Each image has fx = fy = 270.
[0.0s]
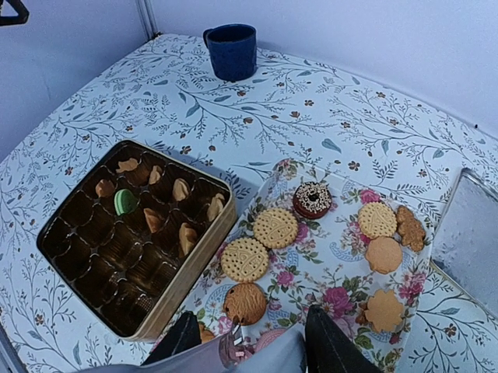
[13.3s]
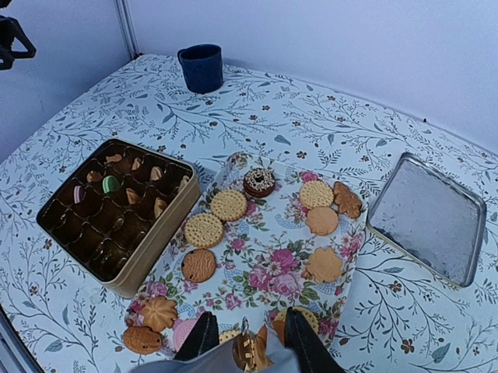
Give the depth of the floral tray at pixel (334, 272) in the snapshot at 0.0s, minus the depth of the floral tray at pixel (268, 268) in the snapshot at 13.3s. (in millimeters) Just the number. -40
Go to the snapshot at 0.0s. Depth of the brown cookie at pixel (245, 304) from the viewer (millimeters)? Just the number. 236
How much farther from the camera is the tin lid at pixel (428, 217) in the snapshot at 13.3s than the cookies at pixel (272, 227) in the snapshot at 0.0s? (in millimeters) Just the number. 50
